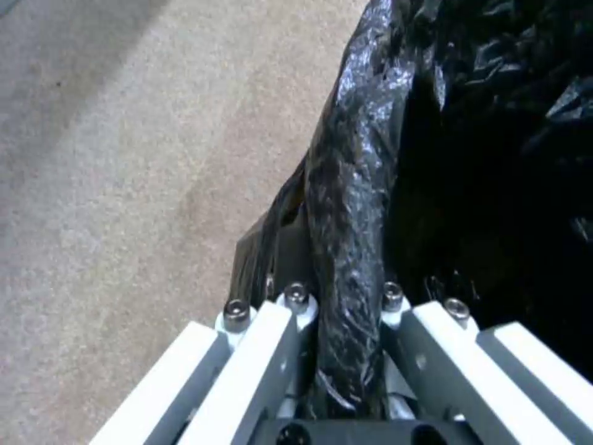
Q: Measure the spot at pixel <17, 269> to the spot at pixel <164, 42>, straight line. Answer in meters. Answer in a sentence.
A: The spot at pixel <164, 42> lies at a distance from the spot at pixel <17, 269> of about 0.25 m.
Q: Measure the spot at pixel <15, 294> to the spot at pixel <212, 195>, straight line. Answer in meters. Answer in a sentence.
A: The spot at pixel <212, 195> lies at a distance from the spot at pixel <15, 294> of about 0.20 m.
Q: Measure the spot at pixel <189, 107> to the spot at pixel <298, 91>, straight line. Answer in meters. Answer in a sentence.
A: The spot at pixel <298, 91> lies at a distance from the spot at pixel <189, 107> of about 0.14 m.
